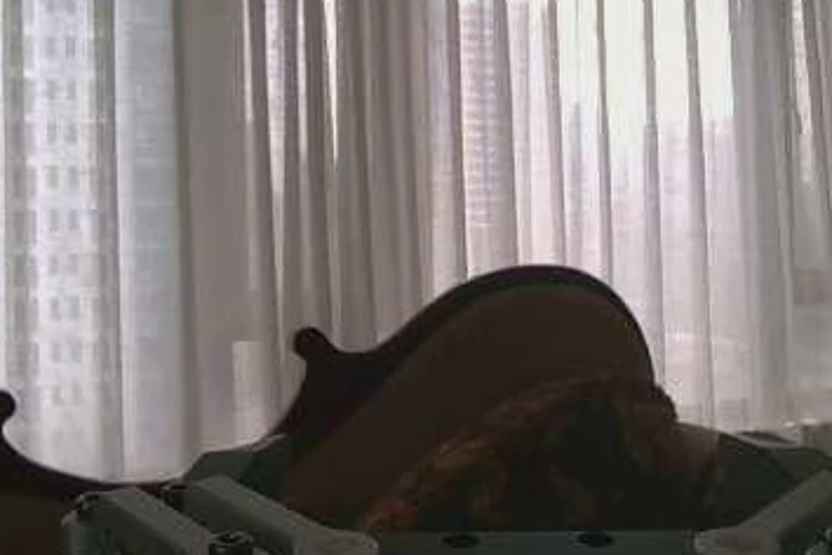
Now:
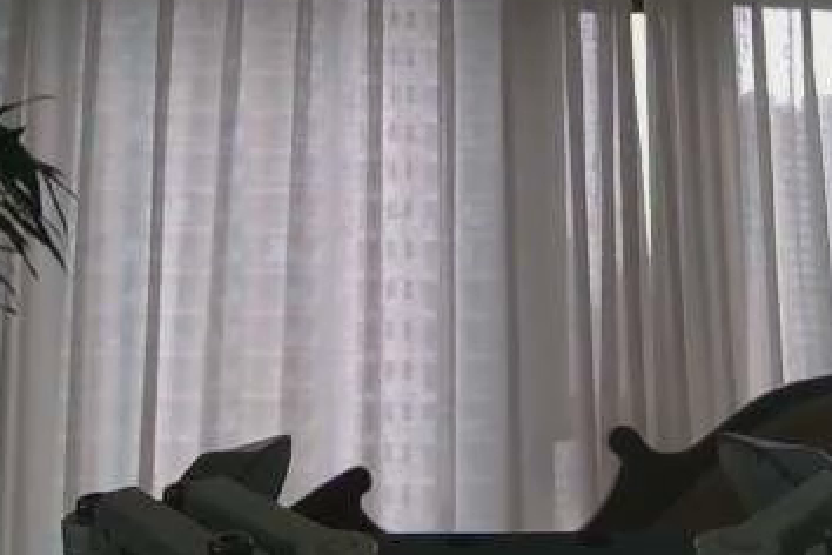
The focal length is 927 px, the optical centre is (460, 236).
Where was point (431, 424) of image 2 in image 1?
[98, 323]
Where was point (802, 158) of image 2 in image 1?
[489, 47]
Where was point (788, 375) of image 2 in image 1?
[471, 264]
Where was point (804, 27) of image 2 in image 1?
out of view
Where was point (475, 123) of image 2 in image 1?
out of view
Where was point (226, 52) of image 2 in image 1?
out of view
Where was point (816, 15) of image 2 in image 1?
out of view
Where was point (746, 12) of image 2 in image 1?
out of view
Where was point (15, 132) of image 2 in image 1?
out of view
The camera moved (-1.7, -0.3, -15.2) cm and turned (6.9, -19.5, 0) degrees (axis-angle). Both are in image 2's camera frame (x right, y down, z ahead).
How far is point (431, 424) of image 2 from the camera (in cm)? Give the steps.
Same point in image 1: (98, 323)
Lens distortion: small
With the camera's turn undone = (98, 323) rotated by (-6.9, 19.5, 0) degrees = (427, 428)
Disparity in x = 427 - 431 = -4 px, too small to triangulate
Depth by eye ≈ 236.0 cm
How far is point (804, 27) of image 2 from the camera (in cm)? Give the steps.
Same point in image 1: out of view, so can't triangulate
Depth by eye ≈ 266.8 cm
